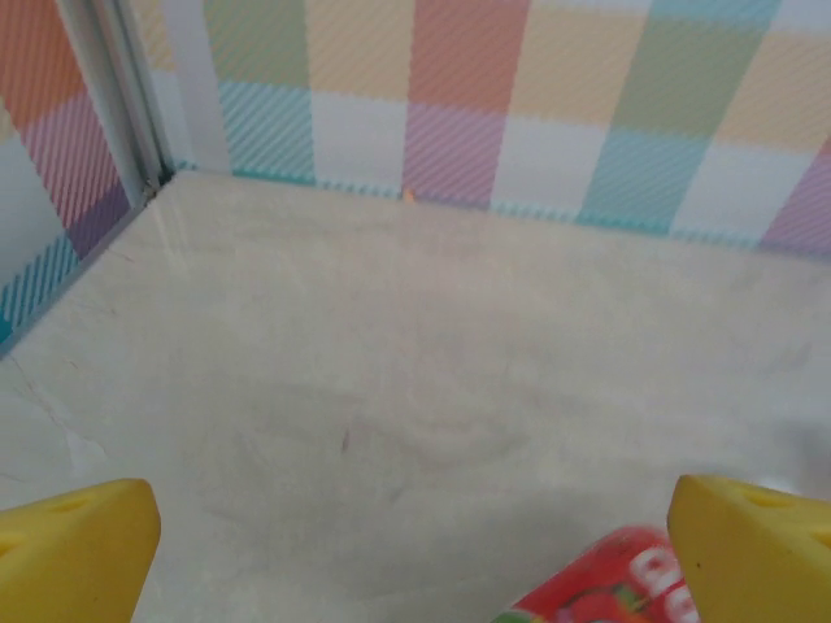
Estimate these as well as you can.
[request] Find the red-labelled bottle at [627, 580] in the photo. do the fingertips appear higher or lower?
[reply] Higher.
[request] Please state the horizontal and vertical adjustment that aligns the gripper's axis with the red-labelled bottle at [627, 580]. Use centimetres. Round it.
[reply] 8 centimetres right, 10 centimetres down.
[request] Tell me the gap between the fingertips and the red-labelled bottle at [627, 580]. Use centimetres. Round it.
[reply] Approximately 14 centimetres.
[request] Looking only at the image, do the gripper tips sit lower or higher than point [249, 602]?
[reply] Higher.
